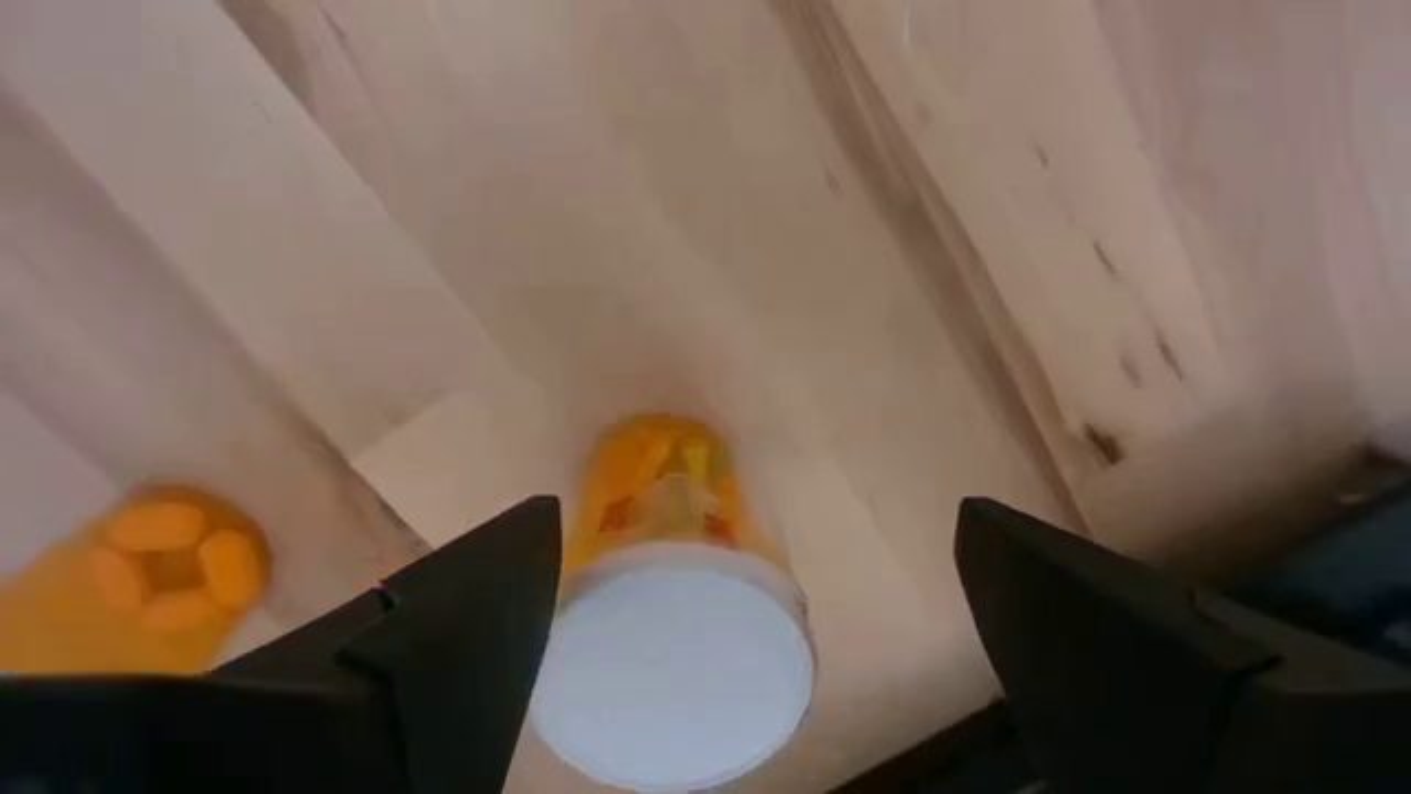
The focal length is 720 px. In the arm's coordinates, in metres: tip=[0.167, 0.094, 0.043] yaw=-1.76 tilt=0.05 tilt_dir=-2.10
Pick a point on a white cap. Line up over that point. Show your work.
White cap: pixel (666, 607)
Spot straight below the gripper: (730, 378)
Error right in the image: about -0.016 m
Error up in the image: about -0.008 m
Image right, in the arm's axes = (cos(yaw), sin(yaw)) = (cos(-1.76), sin(-1.76)) = (-0.188, -0.982)
Image up, in the arm's axes = (-sin(yaw), cos(yaw)) = (0.982, -0.188)
Move = error right * image right + error up * image up = -0.016 * (-0.188, -0.982) + (-0.008) * (0.982, -0.188) = (-0.005, 0.017) m
Goal = tip + move = (0.167, 0.094) + (-0.005, 0.017) = (0.162, 0.111) m
Distance to move = sqrt((-0.005)^2 + 0.017^2) = 0.018 m
Lined up already (within 0.02 m)? 0.018 < 0.02, so yes
